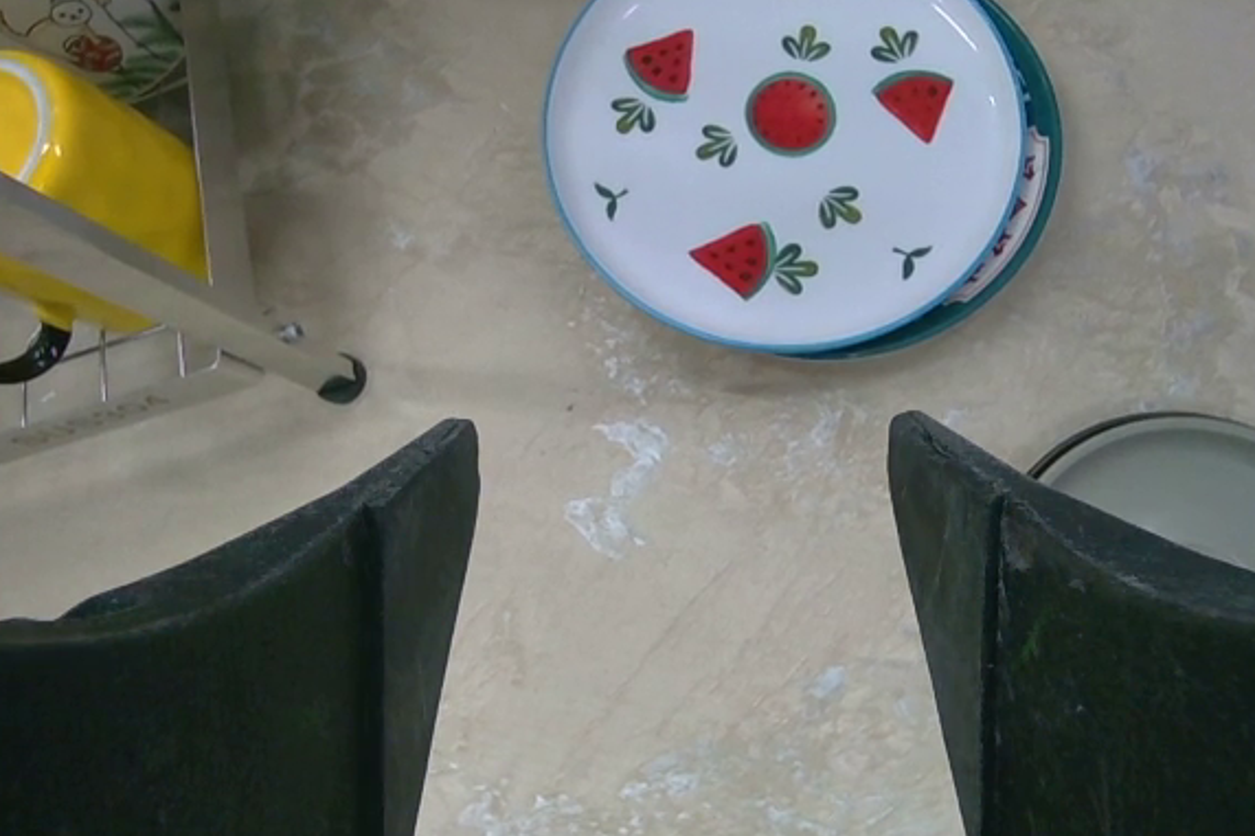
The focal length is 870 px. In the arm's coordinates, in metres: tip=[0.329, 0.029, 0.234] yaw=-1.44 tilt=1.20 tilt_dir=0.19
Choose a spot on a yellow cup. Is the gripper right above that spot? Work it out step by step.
Yellow cup: pixel (42, 126)
Spot straight below the gripper: (762, 527)
Offset right in the image ≈ -0.234 m
Offset up in the image ≈ 0.126 m
Image right, in the arm's axes = (cos(yaw), sin(yaw)) = (cos(-1.44), sin(-1.44)) = (0.130, -0.991)
Image up, in the arm's axes = (-sin(yaw), cos(yaw)) = (0.991, 0.130)
Move = offset right · image right + offset up · image up = -0.234 · (0.130, -0.991) + 0.126 · (0.991, 0.130) = (0.094, 0.248) m
New position = tip + move = (0.329, 0.029) + (0.094, 0.248) = (0.423, 0.277) m
Length of the move = √(0.094² + 0.248²) = 0.265 m
Lined up (within 0.02 m)? 0.265 ≥ 0.02, so no
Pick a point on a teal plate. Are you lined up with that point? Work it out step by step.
Teal plate: pixel (1036, 91)
Spot straight below the gripper: (762, 527)
Offset right in the image ≈ 0.124 m
Offset up in the image ≈ 0.178 m
Image right, in the arm's axes = (cos(yaw), sin(yaw)) = (cos(-1.44), sin(-1.44)) = (0.130, -0.991)
Image up, in the arm's axes = (-sin(yaw), cos(yaw)) = (0.991, 0.130)
Move = offset right · image right + offset up · image up = 0.124 · (0.130, -0.991) + 0.178 · (0.991, 0.130) = (0.193, -0.100) m
New position = tip + move = (0.329, 0.029) + (0.193, -0.100) = (0.522, -0.071) m
Length of the move = √(0.193² + (-0.100)²) = 0.217 m
Lined up (within 0.02 m)? 0.217 ≥ 0.02, so no
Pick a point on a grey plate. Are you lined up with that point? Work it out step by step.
Grey plate: pixel (1212, 486)
Spot straight below the gripper: (762, 527)
Offset right in the image ≈ 0.172 m
Offset up in the image ≈ 0.011 m
Image right, in the arm's axes = (cos(yaw), sin(yaw)) = (cos(-1.44), sin(-1.44)) = (0.130, -0.991)
Image up, in the arm's axes = (-sin(yaw), cos(yaw)) = (0.991, 0.130)
Move = offset right · image right + offset up · image up = 0.172 · (0.130, -0.991) + 0.011 · (0.991, 0.130) = (0.033, -0.169) m
New position = tip + move = (0.329, 0.029) + (0.033, -0.169) = (0.362, -0.140) m
Length of the move = √(0.033² + (-0.169)²) = 0.172 m
Lined up (within 0.02 m)? 0.172 ≥ 0.02, so no
